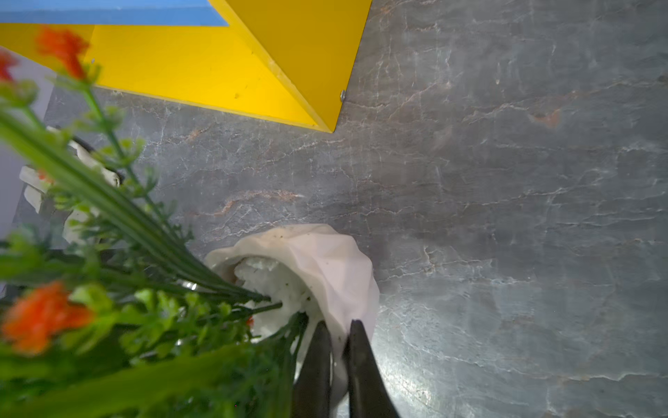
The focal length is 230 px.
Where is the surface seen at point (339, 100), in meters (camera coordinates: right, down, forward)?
(0.004, -0.096, 0.238)

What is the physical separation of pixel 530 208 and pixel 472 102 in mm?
94

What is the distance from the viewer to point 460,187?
0.651 ft

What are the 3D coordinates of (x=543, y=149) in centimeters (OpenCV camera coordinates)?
(16.3, -3.9, 18.3)

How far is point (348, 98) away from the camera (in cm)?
24.2

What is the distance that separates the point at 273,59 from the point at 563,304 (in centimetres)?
25.2

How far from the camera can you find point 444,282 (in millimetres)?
193

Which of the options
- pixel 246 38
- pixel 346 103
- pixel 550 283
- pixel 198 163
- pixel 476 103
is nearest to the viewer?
pixel 246 38

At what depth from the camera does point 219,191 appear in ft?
0.927

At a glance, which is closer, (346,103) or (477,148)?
(477,148)

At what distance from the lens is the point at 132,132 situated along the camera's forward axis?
351 millimetres

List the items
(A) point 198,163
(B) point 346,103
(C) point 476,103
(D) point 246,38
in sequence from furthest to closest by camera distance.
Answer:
(A) point 198,163, (B) point 346,103, (C) point 476,103, (D) point 246,38

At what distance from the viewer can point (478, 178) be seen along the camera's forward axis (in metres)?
0.195

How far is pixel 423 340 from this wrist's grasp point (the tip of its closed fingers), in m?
0.133

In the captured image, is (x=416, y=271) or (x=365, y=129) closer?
(x=416, y=271)

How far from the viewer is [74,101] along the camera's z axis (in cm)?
41.6

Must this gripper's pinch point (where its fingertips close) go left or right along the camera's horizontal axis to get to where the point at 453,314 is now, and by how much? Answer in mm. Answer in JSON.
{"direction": "right", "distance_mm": 94}

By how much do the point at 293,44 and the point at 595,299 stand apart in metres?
0.264

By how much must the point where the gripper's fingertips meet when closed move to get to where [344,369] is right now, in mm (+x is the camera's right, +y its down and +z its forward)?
(3, 5, -10)

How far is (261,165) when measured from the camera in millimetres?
268

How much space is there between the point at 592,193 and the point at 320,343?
21.8 centimetres

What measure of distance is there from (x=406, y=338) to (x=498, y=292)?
80 mm

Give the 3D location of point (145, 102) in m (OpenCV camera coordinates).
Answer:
(-0.286, -0.141, 0.351)

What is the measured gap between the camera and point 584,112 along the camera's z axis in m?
0.177

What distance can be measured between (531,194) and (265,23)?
0.216 m

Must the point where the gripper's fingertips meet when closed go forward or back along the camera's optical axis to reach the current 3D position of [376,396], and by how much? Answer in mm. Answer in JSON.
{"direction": "back", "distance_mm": 36}

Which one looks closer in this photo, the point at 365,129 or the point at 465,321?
the point at 465,321
